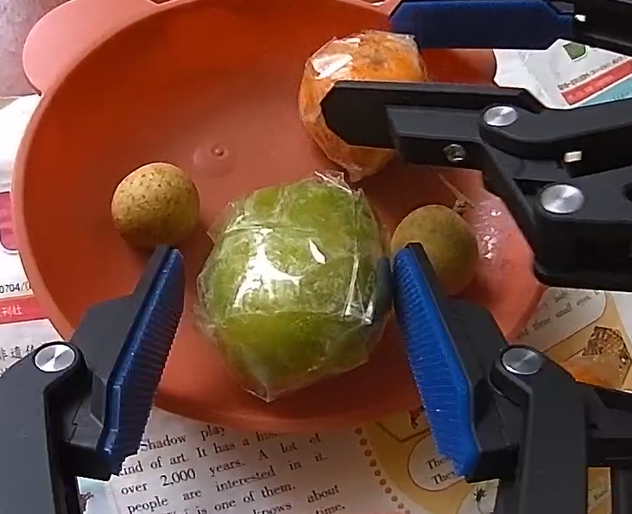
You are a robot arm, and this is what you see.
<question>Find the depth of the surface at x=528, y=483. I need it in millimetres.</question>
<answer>About 62 millimetres.</answer>
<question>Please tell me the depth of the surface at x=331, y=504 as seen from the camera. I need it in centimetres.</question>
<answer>About 13.9 centimetres.</answer>
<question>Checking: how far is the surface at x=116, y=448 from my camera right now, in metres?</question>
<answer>About 0.074 metres.</answer>
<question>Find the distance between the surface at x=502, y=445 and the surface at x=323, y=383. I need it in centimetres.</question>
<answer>About 6.4 centimetres.</answer>
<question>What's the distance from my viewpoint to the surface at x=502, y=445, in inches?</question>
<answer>About 2.9 inches.</answer>
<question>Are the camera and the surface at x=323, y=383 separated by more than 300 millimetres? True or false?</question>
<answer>False.</answer>
